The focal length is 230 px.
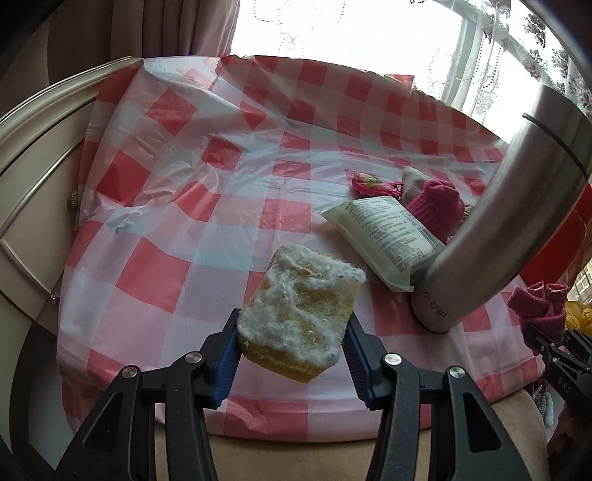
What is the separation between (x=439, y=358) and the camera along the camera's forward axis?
0.528 ft

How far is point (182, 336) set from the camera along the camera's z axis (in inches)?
6.15

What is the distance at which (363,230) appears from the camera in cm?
20.5

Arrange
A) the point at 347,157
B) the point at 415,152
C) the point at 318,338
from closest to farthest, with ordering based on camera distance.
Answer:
the point at 318,338 → the point at 347,157 → the point at 415,152

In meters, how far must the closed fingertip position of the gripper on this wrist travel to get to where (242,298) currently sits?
0.069

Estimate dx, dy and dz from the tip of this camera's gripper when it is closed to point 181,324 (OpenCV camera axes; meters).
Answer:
(-0.088, 0.021, 0.031)

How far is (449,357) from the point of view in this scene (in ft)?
0.528

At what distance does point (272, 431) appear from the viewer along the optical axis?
0.388ft

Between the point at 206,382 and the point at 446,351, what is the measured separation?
20.6 centimetres

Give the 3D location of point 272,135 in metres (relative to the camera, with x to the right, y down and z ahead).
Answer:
(-0.036, -0.224, 0.383)

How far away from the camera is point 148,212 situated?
0.201m

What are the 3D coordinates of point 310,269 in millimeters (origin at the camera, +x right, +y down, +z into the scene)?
(9, 7, 108)

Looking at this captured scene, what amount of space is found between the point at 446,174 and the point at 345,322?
1.725ft

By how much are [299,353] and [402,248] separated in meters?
0.143

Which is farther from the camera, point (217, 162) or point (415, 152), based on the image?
point (415, 152)

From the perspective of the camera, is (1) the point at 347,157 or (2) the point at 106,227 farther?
(1) the point at 347,157

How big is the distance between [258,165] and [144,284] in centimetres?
24.0

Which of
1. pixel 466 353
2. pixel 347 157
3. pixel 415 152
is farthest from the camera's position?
pixel 415 152

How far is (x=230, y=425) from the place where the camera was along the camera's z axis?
0.385 feet

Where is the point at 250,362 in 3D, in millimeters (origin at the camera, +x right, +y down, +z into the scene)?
(-30, 78, 152)

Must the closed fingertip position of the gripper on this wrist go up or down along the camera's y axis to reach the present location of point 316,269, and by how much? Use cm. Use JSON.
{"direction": "up", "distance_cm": 2.8}

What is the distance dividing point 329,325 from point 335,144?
418 mm

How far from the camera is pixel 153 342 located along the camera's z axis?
14.2 centimetres

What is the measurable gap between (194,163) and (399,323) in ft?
1.023

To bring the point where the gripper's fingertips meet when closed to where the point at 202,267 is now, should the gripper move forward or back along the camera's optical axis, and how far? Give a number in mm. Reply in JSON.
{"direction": "forward", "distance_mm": 68}

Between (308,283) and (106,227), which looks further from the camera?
(106,227)

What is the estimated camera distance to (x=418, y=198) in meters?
0.233
